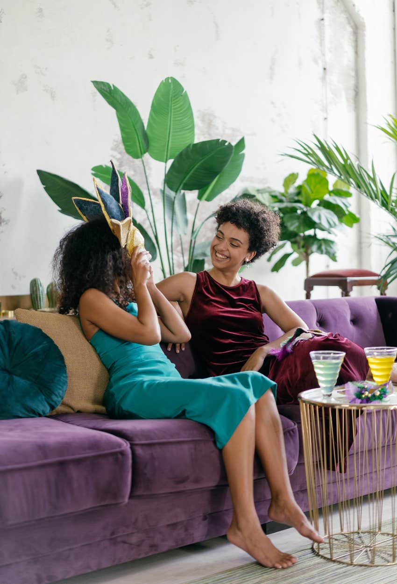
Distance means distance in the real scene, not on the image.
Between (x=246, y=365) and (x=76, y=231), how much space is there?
784 millimetres

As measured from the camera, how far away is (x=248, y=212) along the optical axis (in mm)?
2586

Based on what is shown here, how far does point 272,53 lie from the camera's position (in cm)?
533

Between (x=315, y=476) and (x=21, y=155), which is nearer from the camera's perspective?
(x=315, y=476)

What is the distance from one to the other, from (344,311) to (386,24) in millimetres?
4158

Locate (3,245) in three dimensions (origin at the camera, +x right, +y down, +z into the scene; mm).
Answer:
(-1227, -295, 4016)

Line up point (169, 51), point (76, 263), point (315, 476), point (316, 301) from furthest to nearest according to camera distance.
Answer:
point (169, 51)
point (316, 301)
point (76, 263)
point (315, 476)

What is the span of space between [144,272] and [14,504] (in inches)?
35.8

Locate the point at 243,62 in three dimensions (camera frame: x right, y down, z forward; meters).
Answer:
(0.36, -1.85, 5.14)

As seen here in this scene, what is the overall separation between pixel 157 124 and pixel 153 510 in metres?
2.67

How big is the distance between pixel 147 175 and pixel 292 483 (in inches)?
121

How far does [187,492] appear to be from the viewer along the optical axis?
178 centimetres

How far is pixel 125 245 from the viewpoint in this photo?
218cm

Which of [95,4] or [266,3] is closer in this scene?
[95,4]

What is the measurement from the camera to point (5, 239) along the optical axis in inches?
158

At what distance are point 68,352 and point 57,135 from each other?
250cm

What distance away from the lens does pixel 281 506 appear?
183 centimetres

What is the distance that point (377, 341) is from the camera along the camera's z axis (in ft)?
10.2

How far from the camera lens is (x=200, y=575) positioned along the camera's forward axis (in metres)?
1.74

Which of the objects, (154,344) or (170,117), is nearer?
(154,344)

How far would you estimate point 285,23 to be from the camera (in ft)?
17.7

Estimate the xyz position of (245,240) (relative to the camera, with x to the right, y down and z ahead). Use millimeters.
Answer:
(188, -205, 2557)

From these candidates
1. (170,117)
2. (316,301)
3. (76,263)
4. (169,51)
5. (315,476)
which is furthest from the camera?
(169,51)
